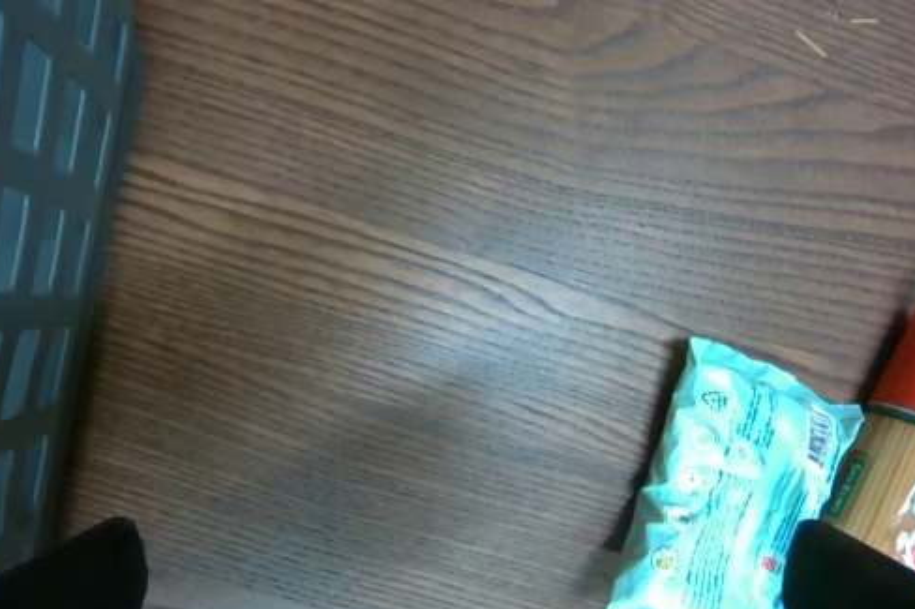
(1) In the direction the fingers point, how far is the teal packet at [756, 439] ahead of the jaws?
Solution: 13.5 cm.
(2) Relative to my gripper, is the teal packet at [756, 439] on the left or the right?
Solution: Right.
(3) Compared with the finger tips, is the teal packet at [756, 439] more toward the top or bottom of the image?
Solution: Top.
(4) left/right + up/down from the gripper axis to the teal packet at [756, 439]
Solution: Right 12.3 cm, down 7.4 cm.
